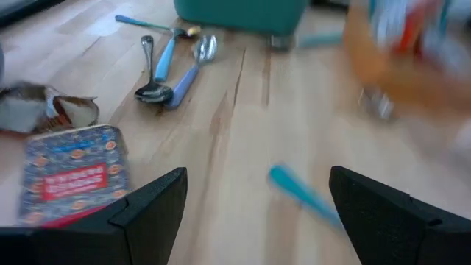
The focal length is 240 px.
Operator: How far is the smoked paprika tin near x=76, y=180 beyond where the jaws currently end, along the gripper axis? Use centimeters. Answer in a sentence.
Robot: To be level with the smoked paprika tin, the gripper must still advance 4.2 cm.
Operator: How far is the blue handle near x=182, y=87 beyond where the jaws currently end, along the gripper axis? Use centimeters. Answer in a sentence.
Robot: To be level with the blue handle near x=182, y=87, the gripper must still advance 20.9 cm.
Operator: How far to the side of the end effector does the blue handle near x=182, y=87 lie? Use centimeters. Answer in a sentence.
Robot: Measured sideways from the fingers, the position of the blue handle near x=182, y=87 is 8.2 cm to the left.
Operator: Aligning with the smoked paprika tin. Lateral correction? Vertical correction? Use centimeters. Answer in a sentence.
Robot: The in-plane displacement between the gripper axis and the smoked paprika tin amounts to 11.9 cm to the left and 2.8 cm down.
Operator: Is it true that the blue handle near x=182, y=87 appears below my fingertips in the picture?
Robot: No.
